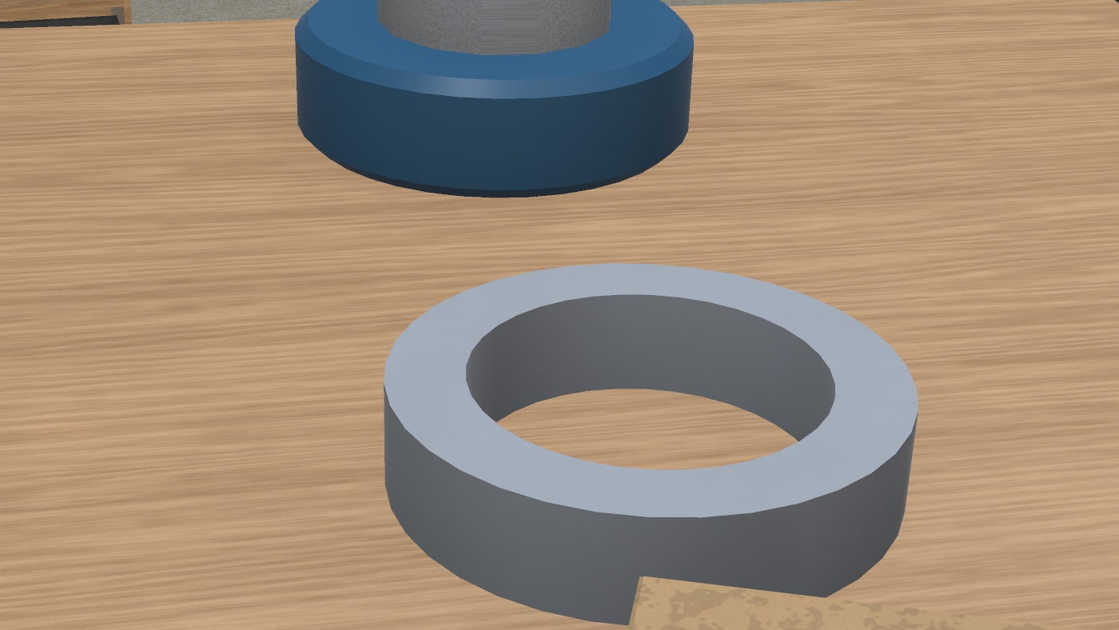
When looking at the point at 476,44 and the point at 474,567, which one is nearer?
the point at 474,567

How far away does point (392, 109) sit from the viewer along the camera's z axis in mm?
520

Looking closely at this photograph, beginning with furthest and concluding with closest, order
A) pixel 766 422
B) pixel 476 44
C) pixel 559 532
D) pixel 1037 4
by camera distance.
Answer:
pixel 1037 4 > pixel 476 44 > pixel 766 422 > pixel 559 532

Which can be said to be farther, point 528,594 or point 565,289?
point 565,289

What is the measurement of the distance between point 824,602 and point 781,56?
1.230 ft

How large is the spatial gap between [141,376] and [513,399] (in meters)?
0.09

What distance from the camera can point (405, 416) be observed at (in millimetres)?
367

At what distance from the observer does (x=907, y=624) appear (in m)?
0.30

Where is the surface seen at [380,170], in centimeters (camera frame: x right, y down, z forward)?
(-5.1, -4.1, 53.1)

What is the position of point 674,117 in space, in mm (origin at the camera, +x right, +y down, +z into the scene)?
(34, -58, 550)

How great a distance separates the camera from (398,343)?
0.40 m

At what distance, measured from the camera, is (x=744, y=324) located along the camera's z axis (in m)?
0.41

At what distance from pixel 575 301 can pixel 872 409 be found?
2.98 inches

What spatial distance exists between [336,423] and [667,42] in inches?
7.44

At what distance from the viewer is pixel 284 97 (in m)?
0.60

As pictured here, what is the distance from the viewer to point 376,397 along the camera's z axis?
0.42 m

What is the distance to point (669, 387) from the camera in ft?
1.41

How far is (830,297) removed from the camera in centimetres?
47.8

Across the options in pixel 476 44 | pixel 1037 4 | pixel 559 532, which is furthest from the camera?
pixel 1037 4

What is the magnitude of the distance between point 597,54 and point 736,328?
145 mm

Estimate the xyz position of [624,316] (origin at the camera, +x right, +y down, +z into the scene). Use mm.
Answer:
(15, 0, 422)

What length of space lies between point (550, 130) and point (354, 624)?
0.681 ft
